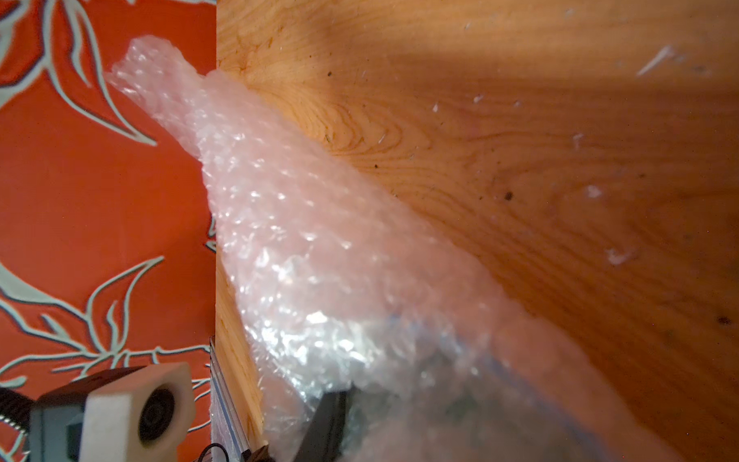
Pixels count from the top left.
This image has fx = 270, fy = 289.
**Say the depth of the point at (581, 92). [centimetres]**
The point at (581, 92) appears at a camera distance of 8.1 cm.

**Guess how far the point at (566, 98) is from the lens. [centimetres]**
The point at (566, 98) is at a depth of 8.3 cm.

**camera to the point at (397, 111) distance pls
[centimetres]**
The camera sees the point at (397, 111) at a depth of 13.4 cm.

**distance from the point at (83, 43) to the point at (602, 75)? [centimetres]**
The actual distance between the point at (83, 43) and the point at (602, 75) is close to 50.1 cm.

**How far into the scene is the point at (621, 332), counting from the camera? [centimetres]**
Seen from the camera, the point at (621, 332) lies at a depth of 7.8 cm.

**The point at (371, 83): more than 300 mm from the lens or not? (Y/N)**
N

